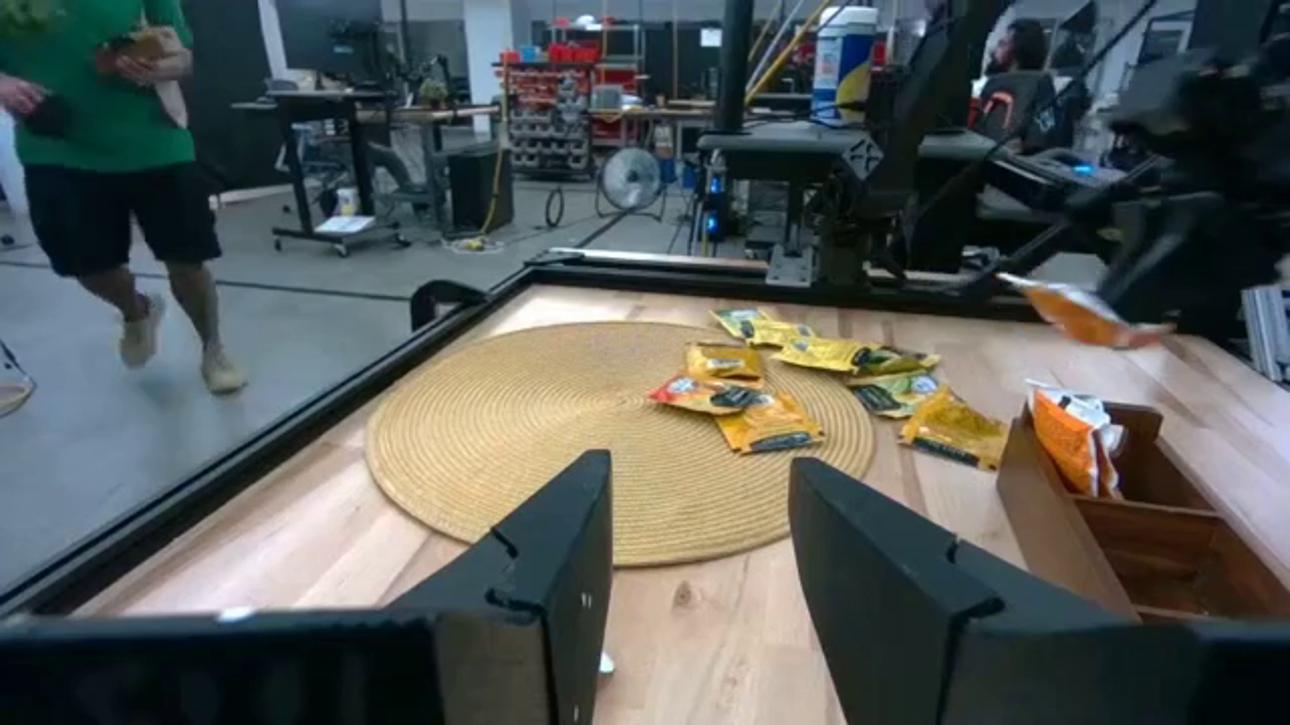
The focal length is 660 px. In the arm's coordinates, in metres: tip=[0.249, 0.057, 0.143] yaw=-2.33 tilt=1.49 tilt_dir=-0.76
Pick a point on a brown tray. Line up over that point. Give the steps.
Brown tray: pixel (1143, 552)
Spot straight below the gripper: below the image
Error right in the image ≈ 0.230 m
Error up in the image ≈ 0.157 m
Image right, in the arm's axes = (cos(yaw), sin(yaw)) = (cos(-2.33), sin(-2.33)) = (-0.688, -0.725)
Image up, in the arm's axes = (-sin(yaw), cos(yaw)) = (0.725, -0.688)
Move = error right × image right + error up × image up = 0.230 × (-0.688, -0.725) + 0.157 × (0.725, -0.688) = (-0.044, -0.275) m
New position = tip + move = (0.249, 0.057) + (-0.044, -0.275) = (0.205, -0.218) m
Length of the move = √((-0.044)² + (-0.275)²) = 0.278 m
Lined up before moving (within 0.02 m)? 0.278 ≥ 0.02, so no
